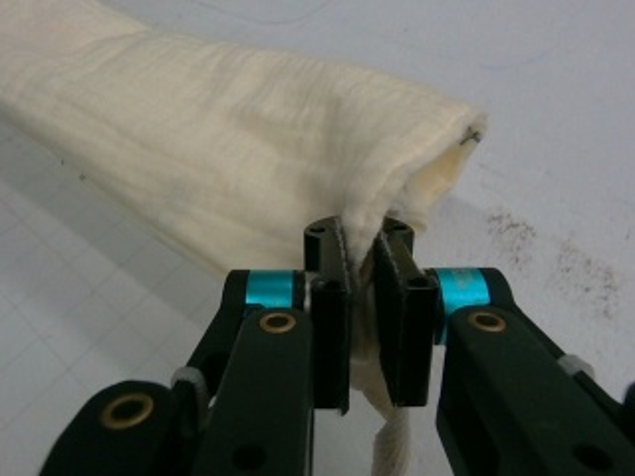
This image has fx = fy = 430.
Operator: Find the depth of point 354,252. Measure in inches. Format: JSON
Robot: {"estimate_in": 3.8}
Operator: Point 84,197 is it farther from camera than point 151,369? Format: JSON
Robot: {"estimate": true}
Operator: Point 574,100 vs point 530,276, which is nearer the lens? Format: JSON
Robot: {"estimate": "point 530,276"}
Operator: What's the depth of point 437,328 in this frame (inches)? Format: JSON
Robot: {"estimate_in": 3.1}
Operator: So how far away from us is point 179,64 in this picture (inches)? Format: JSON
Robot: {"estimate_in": 6.9}
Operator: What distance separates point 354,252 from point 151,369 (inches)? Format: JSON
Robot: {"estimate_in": 3.5}
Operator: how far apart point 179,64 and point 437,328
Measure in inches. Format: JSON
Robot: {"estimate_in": 6.0}
